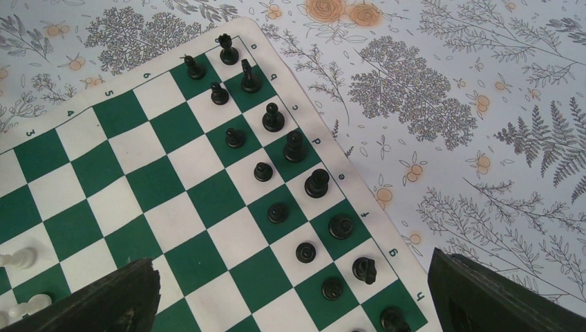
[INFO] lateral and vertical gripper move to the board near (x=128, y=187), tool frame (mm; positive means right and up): (-144, -48)
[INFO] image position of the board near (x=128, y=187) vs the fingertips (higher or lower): higher
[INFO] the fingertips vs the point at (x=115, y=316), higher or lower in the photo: higher
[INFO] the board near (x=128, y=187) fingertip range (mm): 207
